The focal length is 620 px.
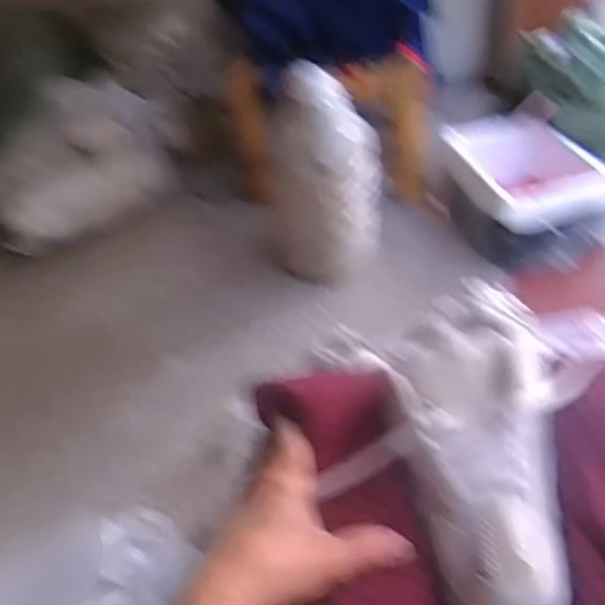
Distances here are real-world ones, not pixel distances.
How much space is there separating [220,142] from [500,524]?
1373 mm

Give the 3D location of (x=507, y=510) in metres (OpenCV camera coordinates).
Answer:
(0.136, 0.137, 0.391)

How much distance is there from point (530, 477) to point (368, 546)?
121mm

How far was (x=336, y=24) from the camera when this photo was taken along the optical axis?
1418 mm

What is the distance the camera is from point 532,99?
135.8cm

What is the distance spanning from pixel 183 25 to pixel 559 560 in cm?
158.2

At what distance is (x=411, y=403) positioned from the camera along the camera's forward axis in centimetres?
41.0

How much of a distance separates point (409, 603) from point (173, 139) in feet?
4.82

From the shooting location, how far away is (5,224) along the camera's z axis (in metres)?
1.47

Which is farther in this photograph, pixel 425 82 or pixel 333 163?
pixel 425 82

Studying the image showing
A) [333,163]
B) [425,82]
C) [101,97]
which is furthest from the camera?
[101,97]

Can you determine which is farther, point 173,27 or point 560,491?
point 173,27

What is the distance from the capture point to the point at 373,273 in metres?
1.33

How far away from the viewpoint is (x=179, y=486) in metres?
0.98

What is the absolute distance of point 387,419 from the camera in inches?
17.32

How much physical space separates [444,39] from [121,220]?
3.235 ft

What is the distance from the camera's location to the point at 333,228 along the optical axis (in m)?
1.23

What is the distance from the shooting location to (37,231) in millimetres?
1442

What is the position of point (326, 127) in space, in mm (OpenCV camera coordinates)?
(48, -314, 1140)

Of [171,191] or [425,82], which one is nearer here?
[425,82]

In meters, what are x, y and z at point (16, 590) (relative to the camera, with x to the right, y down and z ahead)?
(-0.352, 0.359, 0.782)

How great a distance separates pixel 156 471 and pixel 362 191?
649 mm

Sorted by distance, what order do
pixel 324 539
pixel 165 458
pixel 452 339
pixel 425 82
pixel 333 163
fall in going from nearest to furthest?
pixel 324 539 → pixel 452 339 → pixel 165 458 → pixel 333 163 → pixel 425 82
